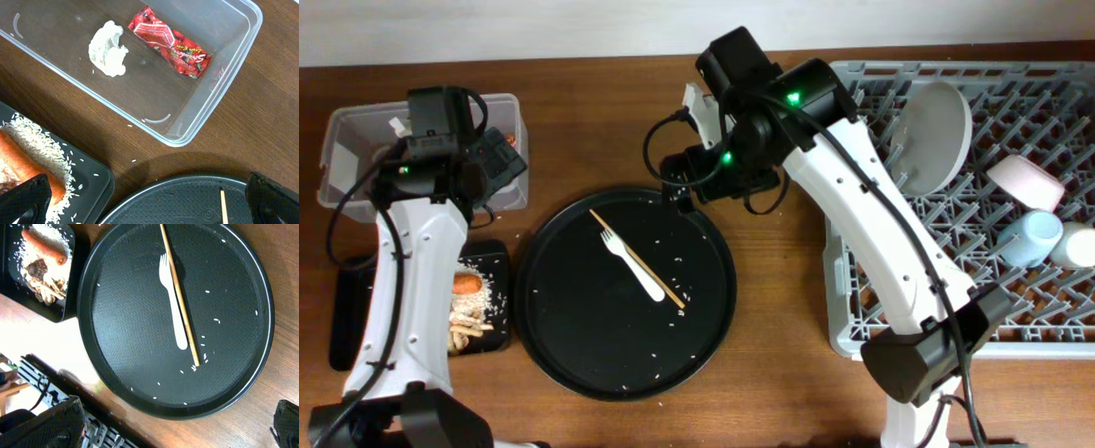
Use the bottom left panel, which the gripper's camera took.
- Determine whether the wooden chopstick at (x=179, y=292) is within 10cm of the end-effector fingertips.
- No.
